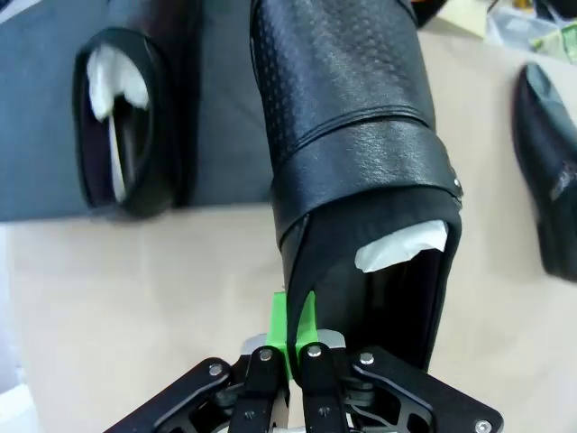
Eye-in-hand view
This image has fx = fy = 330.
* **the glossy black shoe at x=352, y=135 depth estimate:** 100 millimeters.
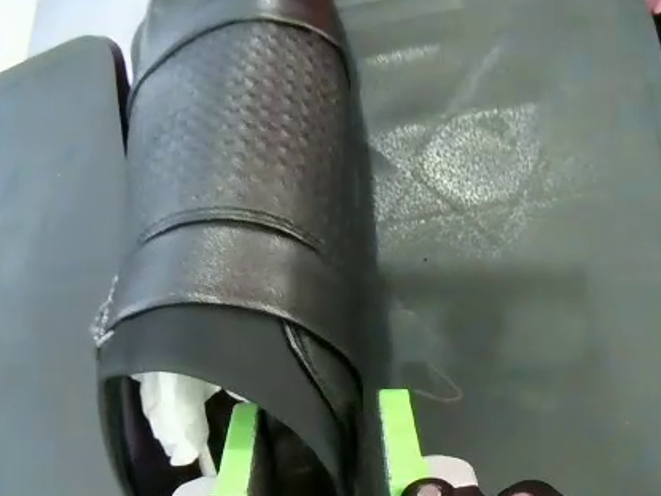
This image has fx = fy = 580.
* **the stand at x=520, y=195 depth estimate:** 204 millimeters.
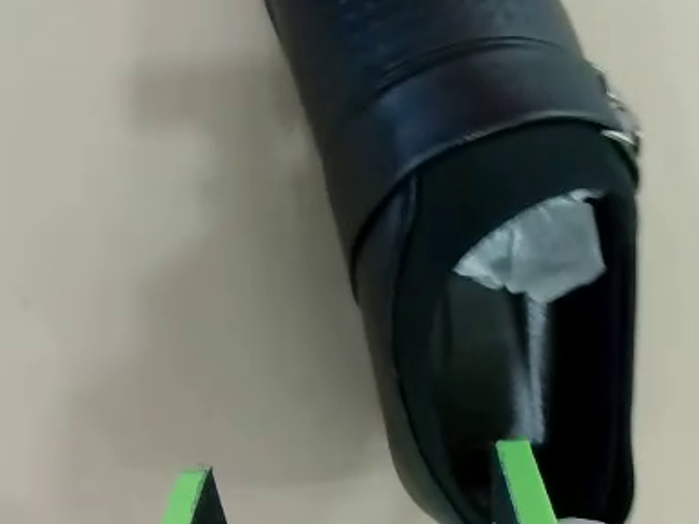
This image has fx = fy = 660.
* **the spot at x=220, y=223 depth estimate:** 218 millimeters.
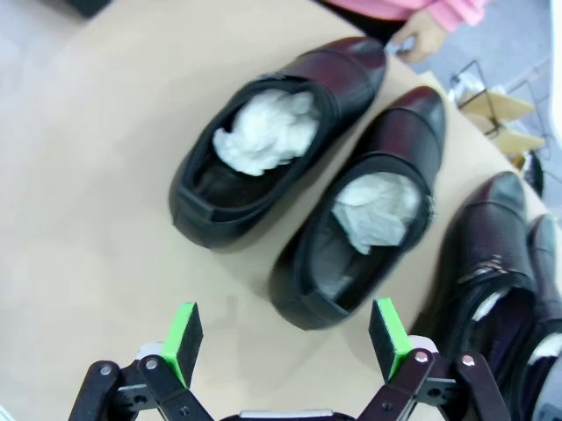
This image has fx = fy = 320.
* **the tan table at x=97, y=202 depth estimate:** 255 millimeters.
